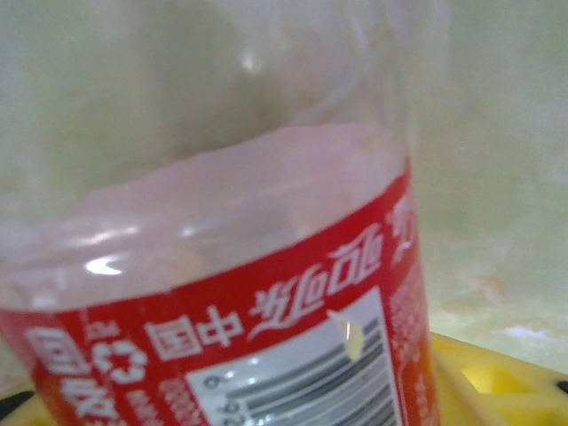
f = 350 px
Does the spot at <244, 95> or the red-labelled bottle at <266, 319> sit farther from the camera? spot at <244, 95>
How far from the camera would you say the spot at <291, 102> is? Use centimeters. 8.3
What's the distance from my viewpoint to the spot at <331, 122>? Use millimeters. 84
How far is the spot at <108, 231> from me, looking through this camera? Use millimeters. 84
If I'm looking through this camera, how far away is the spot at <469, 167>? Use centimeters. 9.1
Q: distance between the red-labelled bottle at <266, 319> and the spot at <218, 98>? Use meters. 0.057
